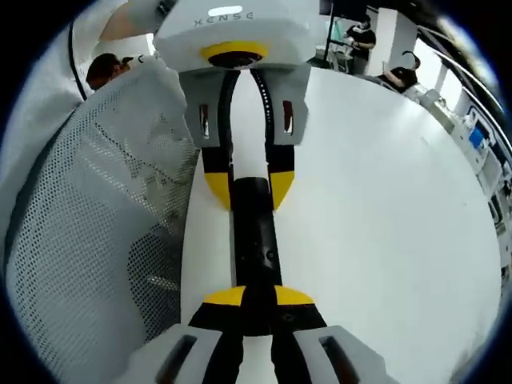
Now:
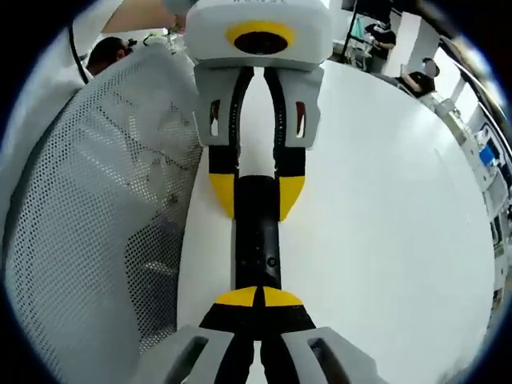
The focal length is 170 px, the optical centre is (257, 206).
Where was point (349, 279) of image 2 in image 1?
[350, 266]
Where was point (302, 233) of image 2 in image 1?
[298, 225]
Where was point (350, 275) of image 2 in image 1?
[350, 262]
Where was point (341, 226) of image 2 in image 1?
[335, 216]
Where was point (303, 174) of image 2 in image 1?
[293, 169]
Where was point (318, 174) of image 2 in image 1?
[307, 170]
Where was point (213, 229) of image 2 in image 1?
[211, 228]
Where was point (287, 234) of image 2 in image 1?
[283, 225]
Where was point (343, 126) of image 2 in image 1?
[329, 125]
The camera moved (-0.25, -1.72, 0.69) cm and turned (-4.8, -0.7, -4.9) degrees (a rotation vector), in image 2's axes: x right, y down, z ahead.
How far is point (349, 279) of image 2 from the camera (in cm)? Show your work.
Match in image 1: (350, 266)
Lens distortion: too large to triangulate
Estimated depth ≈ 13.6 cm
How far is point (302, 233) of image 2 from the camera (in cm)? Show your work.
Match in image 1: (298, 225)
Lens distortion: small
With the camera's turn undone = (298, 225) rotated by (4.8, 0.7, 4.9) degrees = (299, 214)
Disparity in y = 214 − 233 = -19 px
Pixels from centre = 214 − 206 = 8 px
Depth = (focal length × move down − pixels from centre × move ahead) ÷ disparity = (170 × (-1.72) − 8 × 0.69) ÷ (-19) = (-292.4 − 5.52) ÷ (-19) = -297.92 ÷ (-19) = 15.7 cm
